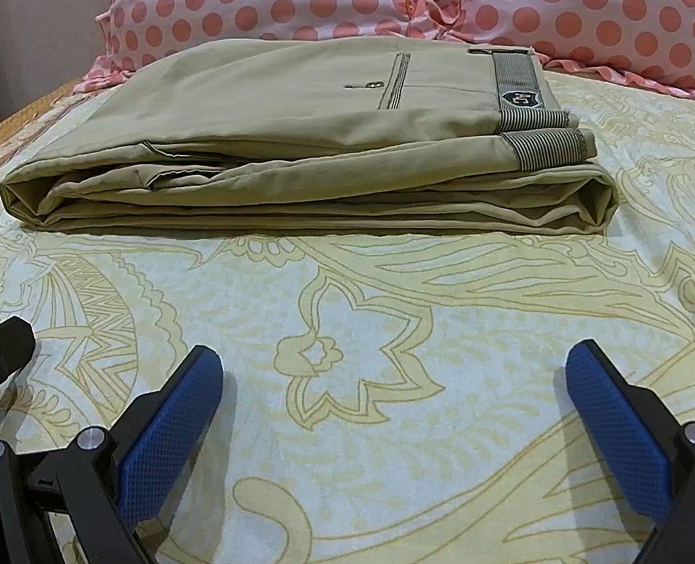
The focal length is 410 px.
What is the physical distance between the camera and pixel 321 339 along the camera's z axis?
0.421ft

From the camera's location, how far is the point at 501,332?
0.122 meters

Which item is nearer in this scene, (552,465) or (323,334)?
(552,465)

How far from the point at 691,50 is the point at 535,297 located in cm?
39.9

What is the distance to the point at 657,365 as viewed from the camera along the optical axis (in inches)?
4.02

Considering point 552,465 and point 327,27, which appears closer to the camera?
point 552,465

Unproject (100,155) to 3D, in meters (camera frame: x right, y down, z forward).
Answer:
(-0.119, -0.055, 0.164)

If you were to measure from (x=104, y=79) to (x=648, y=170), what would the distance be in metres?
0.621

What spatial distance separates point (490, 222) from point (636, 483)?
4.59 inches

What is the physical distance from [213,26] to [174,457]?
45.9 centimetres

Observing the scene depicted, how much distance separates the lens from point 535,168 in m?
0.147

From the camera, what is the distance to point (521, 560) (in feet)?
0.242

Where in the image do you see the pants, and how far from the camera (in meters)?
(315, 144), 0.162 meters

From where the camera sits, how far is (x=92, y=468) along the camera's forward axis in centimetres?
6.2

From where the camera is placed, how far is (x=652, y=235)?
139 millimetres

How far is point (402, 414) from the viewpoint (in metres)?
0.108

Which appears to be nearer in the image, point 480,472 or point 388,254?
point 480,472

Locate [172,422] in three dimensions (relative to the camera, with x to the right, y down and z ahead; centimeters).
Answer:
(-4.1, 3.3, 8.6)
